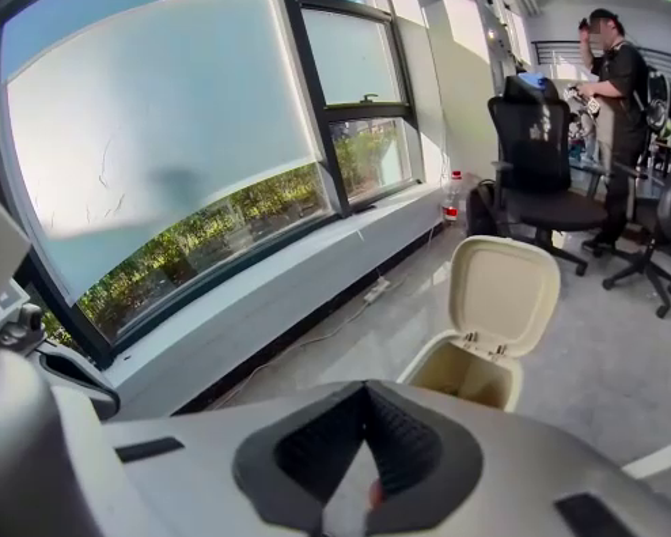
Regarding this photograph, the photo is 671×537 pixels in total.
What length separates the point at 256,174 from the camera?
3.509 ft

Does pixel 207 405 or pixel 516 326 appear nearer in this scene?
pixel 516 326

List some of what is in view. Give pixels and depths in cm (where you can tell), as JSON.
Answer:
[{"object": "bin", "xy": [463, 377], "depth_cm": 43.5}, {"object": "person", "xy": [613, 56]}]

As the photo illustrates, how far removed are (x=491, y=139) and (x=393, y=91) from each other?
2.709ft

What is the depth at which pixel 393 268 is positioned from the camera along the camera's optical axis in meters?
1.341

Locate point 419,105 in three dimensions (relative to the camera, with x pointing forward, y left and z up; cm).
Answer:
(130.0, -61.6, 131.1)

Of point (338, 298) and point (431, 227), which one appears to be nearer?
point (338, 298)

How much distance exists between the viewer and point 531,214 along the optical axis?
63.2 cm

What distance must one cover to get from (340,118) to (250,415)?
147.2 cm

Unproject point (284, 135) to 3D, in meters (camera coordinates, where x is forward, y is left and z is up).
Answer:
(1.068, 0.308, 0.758)

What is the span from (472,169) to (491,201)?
32.2 cm

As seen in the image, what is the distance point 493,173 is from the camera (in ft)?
3.625

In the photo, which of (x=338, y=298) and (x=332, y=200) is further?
(x=332, y=200)

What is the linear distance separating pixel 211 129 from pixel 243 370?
120.6 cm

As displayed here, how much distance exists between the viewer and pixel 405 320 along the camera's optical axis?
3.099 feet

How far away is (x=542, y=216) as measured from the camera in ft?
1.953

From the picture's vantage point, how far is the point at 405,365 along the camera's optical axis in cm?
74.9

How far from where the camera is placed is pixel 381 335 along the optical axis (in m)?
0.923
